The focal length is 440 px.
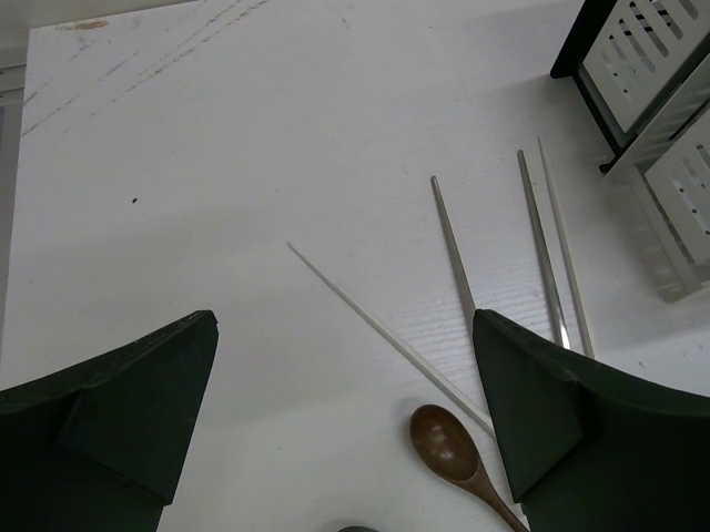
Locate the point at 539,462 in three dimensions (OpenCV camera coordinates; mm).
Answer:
(39, 41, 94)

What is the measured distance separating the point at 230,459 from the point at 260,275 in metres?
0.122

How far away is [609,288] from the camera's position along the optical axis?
0.302 m

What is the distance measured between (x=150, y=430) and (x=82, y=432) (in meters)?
0.026

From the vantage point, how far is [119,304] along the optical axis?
0.304m

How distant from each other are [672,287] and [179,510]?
355mm

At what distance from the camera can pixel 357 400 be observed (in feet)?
0.910

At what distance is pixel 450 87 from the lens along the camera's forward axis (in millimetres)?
373

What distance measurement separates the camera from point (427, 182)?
33.7 centimetres

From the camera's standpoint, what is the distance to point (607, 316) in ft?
0.967

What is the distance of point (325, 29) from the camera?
0.401m

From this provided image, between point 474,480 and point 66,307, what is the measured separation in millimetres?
295

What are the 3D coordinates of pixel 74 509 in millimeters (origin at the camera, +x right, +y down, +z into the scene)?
(-51, 42, 77)

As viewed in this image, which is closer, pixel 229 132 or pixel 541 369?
pixel 541 369

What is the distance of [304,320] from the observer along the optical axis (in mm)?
298

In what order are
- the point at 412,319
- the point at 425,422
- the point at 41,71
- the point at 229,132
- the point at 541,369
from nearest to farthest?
the point at 541,369 → the point at 425,422 → the point at 412,319 → the point at 229,132 → the point at 41,71

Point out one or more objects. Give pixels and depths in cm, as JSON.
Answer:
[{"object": "brown spoon", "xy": [444, 444], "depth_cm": 24.9}]
